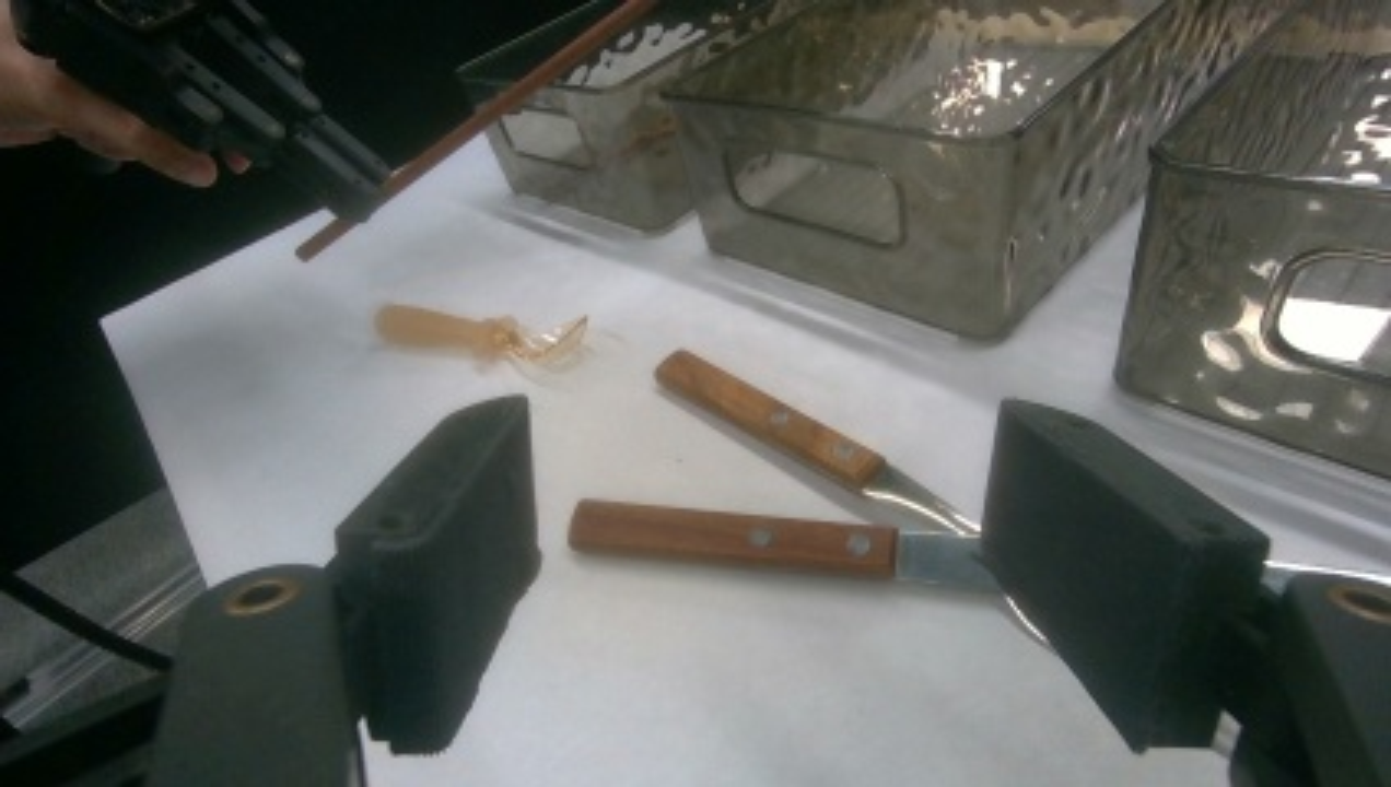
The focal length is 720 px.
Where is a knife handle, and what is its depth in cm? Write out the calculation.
Location: (621, 529)
Opposite edges: (573, 524), (893, 553)
Span in pixels = √((893 - 573)² + (553 - 524)²) = 321 px
Physical span ≈ 9.5 cm
Distance = focal length · physical span / span in pixels = 720 · 9.5 / 321 = 21.3 cm
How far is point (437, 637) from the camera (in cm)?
6.7
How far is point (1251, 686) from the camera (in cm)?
6.4
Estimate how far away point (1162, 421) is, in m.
0.208
